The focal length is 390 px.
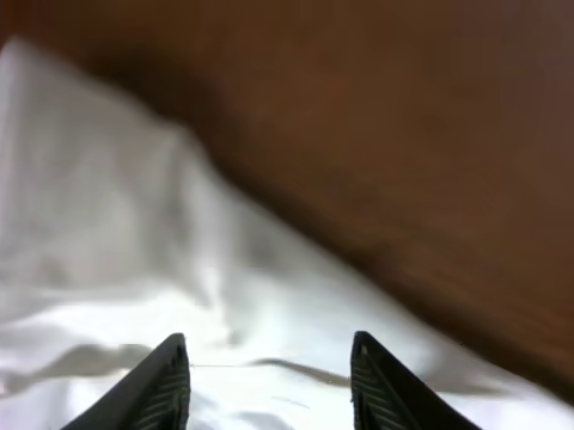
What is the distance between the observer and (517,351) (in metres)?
0.201

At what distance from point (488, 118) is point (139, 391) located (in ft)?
0.606

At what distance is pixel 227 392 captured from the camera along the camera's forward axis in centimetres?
14.2

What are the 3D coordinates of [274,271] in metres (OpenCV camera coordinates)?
(-0.005, 0.022, 0.147)

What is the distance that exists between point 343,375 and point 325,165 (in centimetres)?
8.6

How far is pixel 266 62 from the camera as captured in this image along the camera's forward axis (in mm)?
142

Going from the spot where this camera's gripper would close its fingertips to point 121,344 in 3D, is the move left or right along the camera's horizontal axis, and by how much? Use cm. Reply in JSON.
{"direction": "left", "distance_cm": 5.1}

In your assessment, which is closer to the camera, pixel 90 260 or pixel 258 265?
pixel 90 260

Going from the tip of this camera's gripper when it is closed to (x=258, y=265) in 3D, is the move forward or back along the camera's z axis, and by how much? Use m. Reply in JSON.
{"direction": "forward", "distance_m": 0.049}

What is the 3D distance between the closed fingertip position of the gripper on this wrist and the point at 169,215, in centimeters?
6.0

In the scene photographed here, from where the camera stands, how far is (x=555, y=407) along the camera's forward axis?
0.213 meters

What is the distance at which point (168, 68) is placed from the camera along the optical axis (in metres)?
0.129

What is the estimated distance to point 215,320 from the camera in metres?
0.138

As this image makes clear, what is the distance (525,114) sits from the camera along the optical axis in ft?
0.633

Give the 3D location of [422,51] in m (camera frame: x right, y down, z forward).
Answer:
(0.058, -0.070, 0.168)

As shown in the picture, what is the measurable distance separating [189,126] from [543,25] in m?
0.182

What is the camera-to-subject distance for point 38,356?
11.8 cm

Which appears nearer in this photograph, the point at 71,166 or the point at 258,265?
the point at 71,166

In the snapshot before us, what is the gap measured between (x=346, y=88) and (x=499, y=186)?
93 millimetres

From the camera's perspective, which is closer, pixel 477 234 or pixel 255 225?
pixel 255 225

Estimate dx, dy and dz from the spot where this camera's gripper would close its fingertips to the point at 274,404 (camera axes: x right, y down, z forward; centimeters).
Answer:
(-0.1, 3.9, 5.4)

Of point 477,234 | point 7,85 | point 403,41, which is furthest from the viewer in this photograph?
point 477,234

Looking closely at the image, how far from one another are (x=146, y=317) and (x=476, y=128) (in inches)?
6.41

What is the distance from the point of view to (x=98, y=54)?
0.396ft

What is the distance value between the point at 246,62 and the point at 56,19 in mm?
61

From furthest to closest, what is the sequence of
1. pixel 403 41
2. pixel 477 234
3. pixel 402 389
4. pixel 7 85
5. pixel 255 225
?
pixel 477 234 → pixel 403 41 → pixel 255 225 → pixel 7 85 → pixel 402 389

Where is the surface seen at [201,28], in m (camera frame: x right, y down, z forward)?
(-0.030, -0.065, 0.133)
